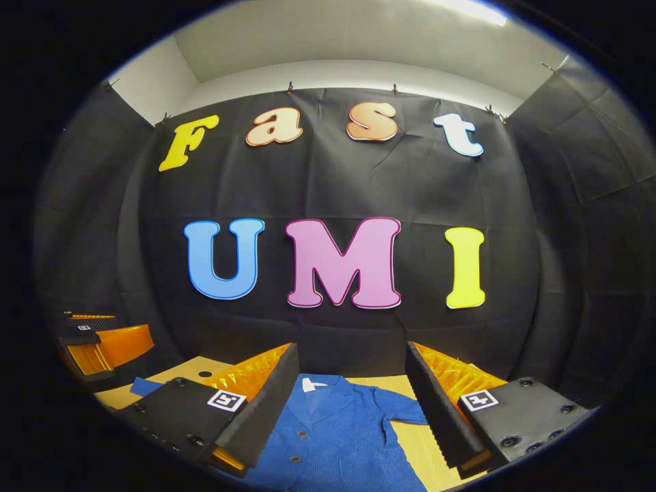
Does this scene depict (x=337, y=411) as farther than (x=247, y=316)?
No

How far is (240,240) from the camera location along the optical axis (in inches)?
26.13

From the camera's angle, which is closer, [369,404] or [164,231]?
[369,404]

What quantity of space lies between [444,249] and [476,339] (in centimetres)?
39.0

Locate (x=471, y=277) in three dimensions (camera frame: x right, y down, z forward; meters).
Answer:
(0.465, 0.115, 0.620)

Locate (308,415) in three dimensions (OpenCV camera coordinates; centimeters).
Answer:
(-6.4, 46.8, 39.7)

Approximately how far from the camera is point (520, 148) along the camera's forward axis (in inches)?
27.53

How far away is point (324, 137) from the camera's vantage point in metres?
0.714

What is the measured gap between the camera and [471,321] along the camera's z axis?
0.603 meters

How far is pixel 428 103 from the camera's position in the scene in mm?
780

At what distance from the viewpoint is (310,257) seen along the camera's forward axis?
64.4 centimetres

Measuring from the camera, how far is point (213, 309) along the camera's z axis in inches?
25.50

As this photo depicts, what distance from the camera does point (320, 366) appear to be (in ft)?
2.057

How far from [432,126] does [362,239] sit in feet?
2.103

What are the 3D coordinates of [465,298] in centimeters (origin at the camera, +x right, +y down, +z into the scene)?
(43.6, 19.5, 61.0)

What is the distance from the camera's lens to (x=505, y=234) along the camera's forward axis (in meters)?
0.639

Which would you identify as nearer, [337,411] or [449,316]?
[337,411]

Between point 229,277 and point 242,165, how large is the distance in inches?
17.13

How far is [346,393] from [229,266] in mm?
538

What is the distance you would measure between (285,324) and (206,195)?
0.558 m

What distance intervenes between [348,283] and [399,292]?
0.154m
